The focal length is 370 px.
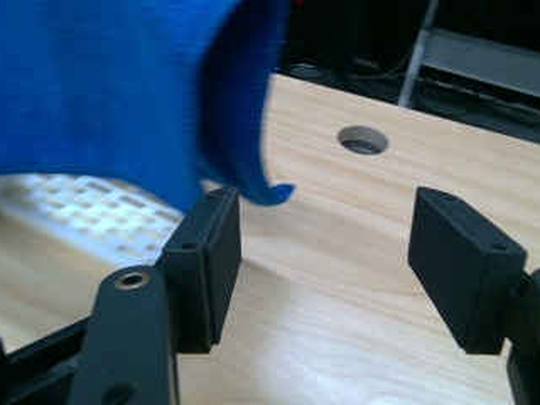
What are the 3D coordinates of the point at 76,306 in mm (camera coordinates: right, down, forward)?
(-112, 60, 221)

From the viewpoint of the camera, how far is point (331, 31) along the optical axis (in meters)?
1.653

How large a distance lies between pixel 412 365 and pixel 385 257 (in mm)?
74

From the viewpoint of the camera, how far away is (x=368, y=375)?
19.1cm

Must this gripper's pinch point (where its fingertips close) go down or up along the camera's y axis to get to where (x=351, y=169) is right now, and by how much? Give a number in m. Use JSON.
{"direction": "up", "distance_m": 0.035}

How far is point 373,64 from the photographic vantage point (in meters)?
1.910

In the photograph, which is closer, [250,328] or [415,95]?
[250,328]

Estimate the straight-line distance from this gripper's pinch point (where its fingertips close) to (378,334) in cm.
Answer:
12.7

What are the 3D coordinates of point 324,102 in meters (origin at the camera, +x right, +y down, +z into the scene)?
(0.061, -0.111, 0.401)

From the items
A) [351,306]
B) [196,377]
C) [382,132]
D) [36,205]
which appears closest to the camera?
[196,377]

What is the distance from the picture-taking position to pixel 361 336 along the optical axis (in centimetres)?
20.6

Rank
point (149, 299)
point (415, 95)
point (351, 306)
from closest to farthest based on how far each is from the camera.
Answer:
point (149, 299)
point (351, 306)
point (415, 95)

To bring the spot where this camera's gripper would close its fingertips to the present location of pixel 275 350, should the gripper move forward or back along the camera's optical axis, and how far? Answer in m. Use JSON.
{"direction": "forward", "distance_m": 0.090}

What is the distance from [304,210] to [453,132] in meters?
0.199

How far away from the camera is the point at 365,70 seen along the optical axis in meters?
1.904

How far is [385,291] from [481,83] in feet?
6.195

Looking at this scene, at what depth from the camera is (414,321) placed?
21.3 centimetres

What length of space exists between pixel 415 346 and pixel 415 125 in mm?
245

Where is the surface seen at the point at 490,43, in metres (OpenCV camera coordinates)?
(0.816, -0.592, 1.293)

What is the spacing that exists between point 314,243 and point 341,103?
206 millimetres

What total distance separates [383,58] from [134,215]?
1.903 metres

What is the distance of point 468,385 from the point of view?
0.610ft

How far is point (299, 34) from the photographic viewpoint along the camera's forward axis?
74.81 inches

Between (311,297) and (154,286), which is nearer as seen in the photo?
(154,286)

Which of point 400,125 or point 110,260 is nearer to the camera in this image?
point 110,260

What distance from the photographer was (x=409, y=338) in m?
0.205

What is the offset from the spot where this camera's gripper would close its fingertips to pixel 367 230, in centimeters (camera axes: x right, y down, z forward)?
(5.5, 1.4, 15.4)
